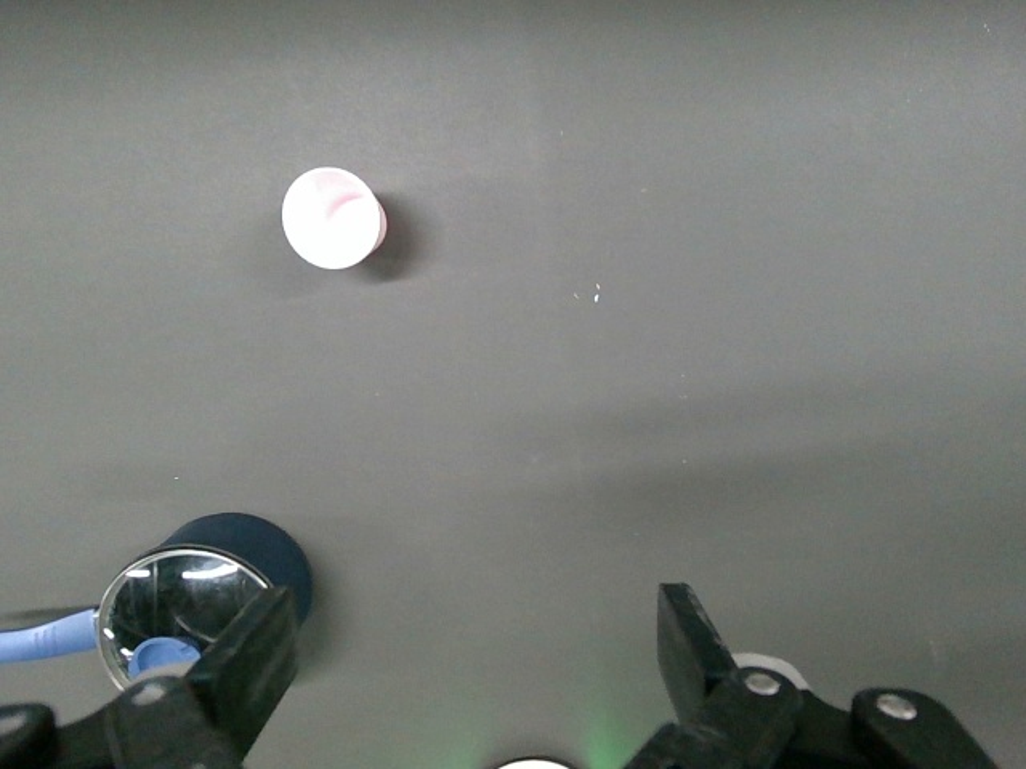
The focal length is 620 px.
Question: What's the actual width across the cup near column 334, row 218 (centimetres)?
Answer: 8.1 cm

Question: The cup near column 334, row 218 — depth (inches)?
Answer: 19.8 in

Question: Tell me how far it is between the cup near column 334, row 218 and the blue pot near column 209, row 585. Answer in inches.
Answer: 13.6 in

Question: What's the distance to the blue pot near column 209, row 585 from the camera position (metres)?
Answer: 0.557 m

